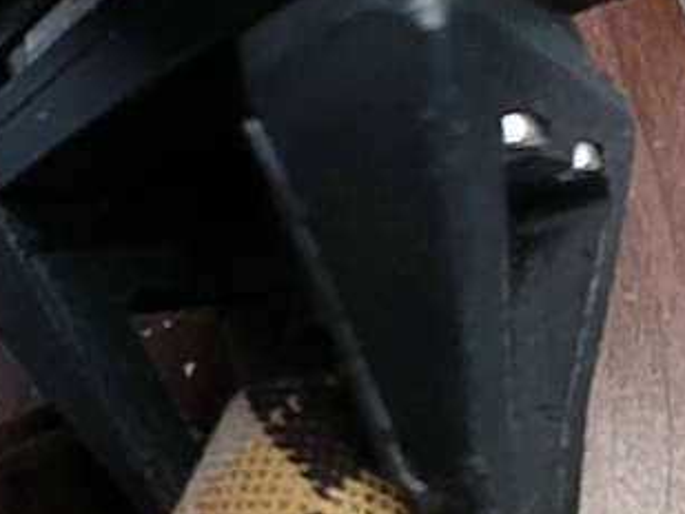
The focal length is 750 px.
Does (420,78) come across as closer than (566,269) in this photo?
Yes

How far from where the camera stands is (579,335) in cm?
9.1

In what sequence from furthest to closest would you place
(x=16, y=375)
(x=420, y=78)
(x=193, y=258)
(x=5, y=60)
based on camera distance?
(x=16, y=375) → (x=193, y=258) → (x=5, y=60) → (x=420, y=78)

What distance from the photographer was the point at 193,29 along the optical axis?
0.067m

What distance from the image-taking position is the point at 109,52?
0.075 m

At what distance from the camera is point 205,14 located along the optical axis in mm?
66

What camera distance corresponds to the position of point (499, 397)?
0.065 m

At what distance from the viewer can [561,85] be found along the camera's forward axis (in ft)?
0.241

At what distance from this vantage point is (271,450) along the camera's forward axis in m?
0.082

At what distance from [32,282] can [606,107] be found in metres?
0.076

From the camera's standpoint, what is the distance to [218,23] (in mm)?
65

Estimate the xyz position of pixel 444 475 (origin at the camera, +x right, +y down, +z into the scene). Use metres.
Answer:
(0.010, 0.020, 0.067)

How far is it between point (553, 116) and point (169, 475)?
2.61 inches

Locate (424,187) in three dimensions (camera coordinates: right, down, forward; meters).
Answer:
(0.006, -0.005, 0.058)

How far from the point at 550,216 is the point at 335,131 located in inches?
1.74

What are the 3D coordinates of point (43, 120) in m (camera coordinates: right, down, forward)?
(-0.035, -0.016, 0.082)

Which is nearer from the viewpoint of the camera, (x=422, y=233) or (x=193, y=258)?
(x=422, y=233)

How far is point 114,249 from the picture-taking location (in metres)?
0.102

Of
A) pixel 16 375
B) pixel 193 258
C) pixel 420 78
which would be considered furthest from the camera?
pixel 16 375

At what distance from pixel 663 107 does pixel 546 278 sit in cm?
12.8

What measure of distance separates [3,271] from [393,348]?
0.193 ft

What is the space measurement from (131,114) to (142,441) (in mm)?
44
